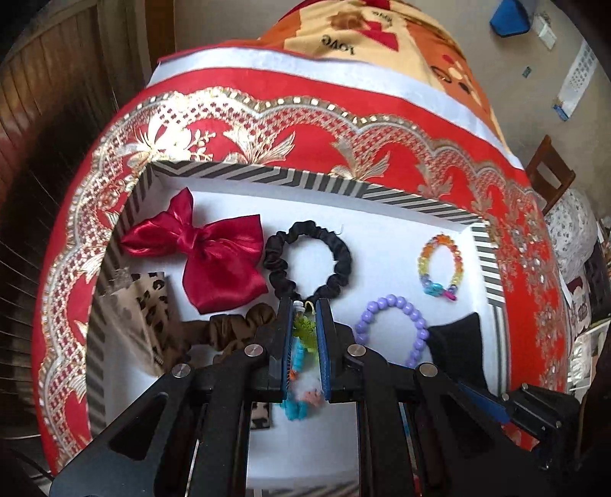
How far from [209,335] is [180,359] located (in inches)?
0.93

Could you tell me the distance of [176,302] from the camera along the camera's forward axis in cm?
14.6

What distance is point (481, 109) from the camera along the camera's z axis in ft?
0.97

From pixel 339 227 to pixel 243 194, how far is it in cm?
8.6

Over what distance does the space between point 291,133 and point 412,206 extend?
0.453ft

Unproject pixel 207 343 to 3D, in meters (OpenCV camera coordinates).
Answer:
(-0.057, 0.056, 0.126)

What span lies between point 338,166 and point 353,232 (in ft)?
0.24

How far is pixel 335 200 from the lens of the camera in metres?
0.20

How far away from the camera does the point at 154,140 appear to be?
0.19 m

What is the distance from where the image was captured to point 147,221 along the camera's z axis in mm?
138

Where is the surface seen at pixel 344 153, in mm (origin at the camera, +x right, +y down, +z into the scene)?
(43, -99, 226)

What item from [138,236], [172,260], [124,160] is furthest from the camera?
[124,160]

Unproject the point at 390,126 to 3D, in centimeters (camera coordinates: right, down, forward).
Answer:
(10.5, -14.8, 24.0)

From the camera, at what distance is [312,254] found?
0.18 meters

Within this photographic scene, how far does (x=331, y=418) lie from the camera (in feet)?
0.44

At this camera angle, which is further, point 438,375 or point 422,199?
point 422,199

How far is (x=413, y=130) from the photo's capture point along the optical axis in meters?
0.24

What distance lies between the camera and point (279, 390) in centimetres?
6.7

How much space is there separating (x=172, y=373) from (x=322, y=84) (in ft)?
0.99

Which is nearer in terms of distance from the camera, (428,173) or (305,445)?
(305,445)

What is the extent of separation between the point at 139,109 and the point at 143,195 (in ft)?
0.51

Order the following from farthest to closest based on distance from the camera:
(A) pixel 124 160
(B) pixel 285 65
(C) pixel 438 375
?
(B) pixel 285 65
(A) pixel 124 160
(C) pixel 438 375
